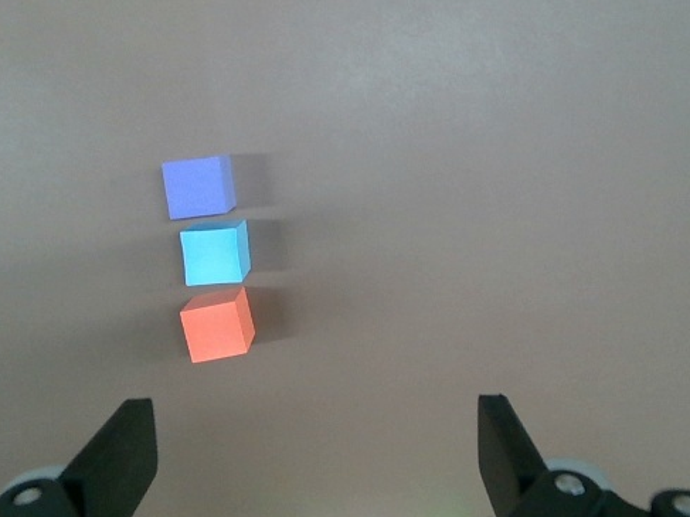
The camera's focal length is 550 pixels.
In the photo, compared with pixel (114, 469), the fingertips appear higher.
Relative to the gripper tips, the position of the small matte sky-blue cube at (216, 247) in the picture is higher.
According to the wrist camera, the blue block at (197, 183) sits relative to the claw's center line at 1.4 in up.
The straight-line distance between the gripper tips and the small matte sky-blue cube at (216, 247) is 17.6 in.
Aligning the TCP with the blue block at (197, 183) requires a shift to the left.
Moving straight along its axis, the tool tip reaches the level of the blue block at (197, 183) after 16.4 in.
